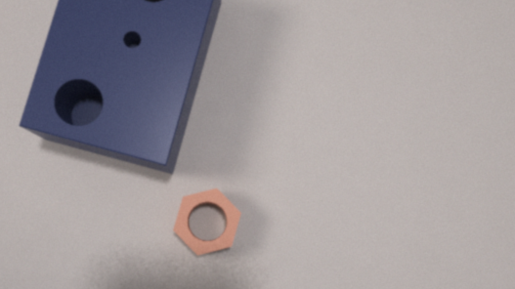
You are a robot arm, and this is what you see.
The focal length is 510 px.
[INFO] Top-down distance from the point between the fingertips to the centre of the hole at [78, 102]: 10.6 centimetres
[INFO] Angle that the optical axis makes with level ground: 79 degrees
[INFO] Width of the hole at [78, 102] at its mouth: 1.8 centimetres
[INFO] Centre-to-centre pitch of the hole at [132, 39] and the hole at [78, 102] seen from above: 3.2 centimetres
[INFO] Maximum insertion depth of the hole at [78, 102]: 2.4 centimetres
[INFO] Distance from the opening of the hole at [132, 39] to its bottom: 1.2 centimetres
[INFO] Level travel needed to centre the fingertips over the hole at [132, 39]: 11.7 centimetres
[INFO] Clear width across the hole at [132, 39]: 0.7 centimetres
